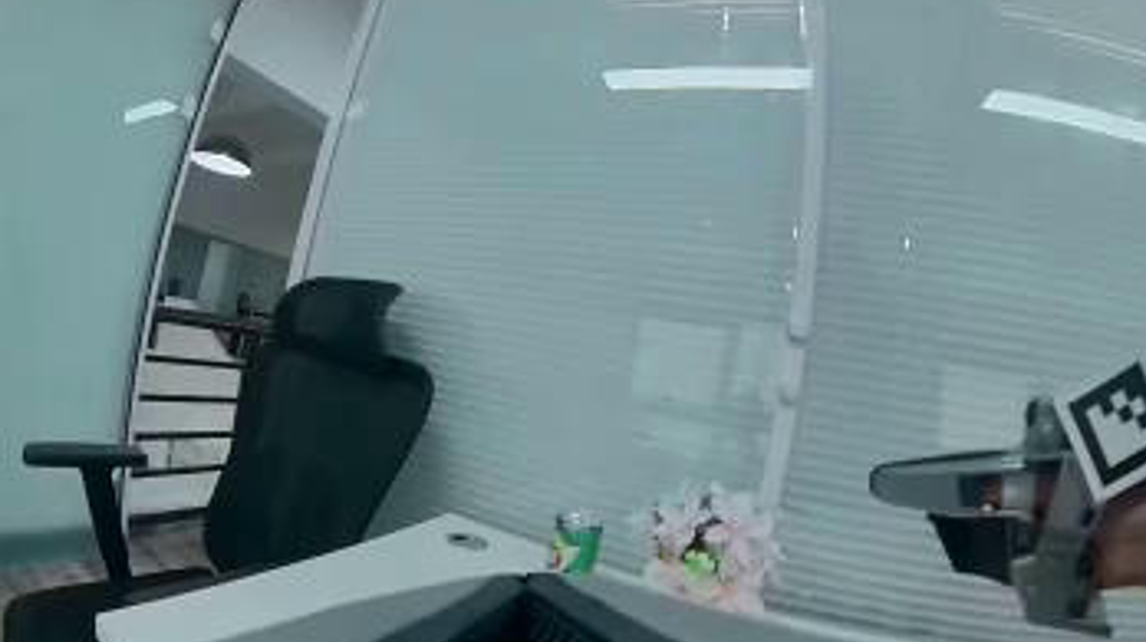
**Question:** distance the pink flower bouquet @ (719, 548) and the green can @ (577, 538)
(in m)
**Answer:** 0.193 metres.

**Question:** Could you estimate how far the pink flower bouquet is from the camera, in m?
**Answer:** 0.492 metres.

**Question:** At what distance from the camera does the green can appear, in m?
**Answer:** 0.619 metres.

